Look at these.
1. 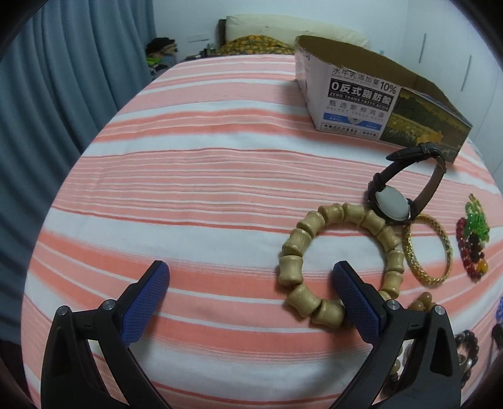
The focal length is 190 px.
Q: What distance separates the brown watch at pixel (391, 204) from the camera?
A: Around 4 in.
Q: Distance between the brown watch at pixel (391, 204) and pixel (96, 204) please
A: About 9 in, straight-line.
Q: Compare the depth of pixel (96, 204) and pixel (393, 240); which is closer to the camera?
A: I'd say pixel (393, 240).
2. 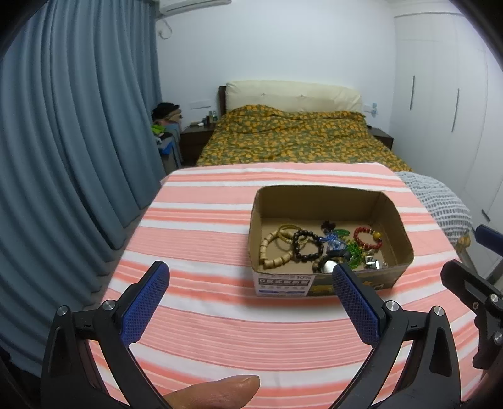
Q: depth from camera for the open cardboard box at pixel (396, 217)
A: About 11 in.
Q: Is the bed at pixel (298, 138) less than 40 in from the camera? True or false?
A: False.
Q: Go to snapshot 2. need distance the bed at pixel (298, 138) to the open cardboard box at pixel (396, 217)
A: I get 56 in.
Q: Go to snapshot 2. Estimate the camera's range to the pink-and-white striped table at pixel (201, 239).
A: The depth is 15 in.
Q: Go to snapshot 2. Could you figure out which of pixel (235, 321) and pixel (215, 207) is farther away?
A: I'd go with pixel (215, 207).
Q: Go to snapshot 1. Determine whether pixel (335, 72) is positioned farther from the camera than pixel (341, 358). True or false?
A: True.
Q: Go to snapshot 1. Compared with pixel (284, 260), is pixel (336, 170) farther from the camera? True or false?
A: True.
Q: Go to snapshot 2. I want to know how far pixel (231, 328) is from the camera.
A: It's roughly 9 in from the lens.
